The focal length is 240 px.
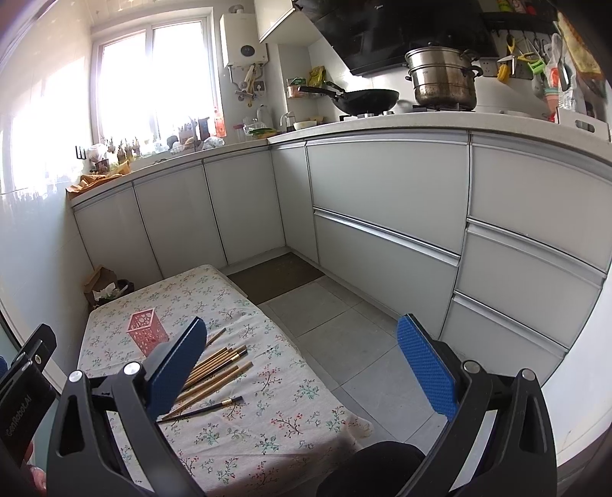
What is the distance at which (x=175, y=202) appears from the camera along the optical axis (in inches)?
43.26

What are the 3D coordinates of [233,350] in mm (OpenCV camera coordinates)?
(-153, 219, 486)

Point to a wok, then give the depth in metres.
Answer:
[363, 100], 0.838 metres

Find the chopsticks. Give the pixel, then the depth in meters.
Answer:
(217, 367), 0.444 meters

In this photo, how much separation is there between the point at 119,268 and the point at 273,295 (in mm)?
890

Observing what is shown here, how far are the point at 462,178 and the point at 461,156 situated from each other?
53 millimetres

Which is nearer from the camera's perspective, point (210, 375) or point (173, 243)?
point (210, 375)

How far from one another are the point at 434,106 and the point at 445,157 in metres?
0.33

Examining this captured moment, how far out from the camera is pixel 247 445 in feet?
0.92

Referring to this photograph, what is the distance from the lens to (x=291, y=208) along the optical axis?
1306 millimetres

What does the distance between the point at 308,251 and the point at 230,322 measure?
77.9 centimetres

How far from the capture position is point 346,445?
0.922ft

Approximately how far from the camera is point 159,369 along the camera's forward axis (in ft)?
0.22

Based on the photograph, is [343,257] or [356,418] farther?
[343,257]

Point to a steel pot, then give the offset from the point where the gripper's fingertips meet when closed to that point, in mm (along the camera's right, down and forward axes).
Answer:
(444,78), offset (470, -614, 380)

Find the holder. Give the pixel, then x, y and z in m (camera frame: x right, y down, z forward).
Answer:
(147, 330), at (-0.361, 0.179, 0.443)

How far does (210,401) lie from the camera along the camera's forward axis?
1.192 feet

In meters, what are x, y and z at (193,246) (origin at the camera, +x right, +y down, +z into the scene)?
(-0.609, -0.036, 1.228)

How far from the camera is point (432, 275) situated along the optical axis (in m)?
0.64

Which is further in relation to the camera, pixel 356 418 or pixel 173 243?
pixel 173 243

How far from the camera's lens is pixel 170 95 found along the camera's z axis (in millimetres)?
1335
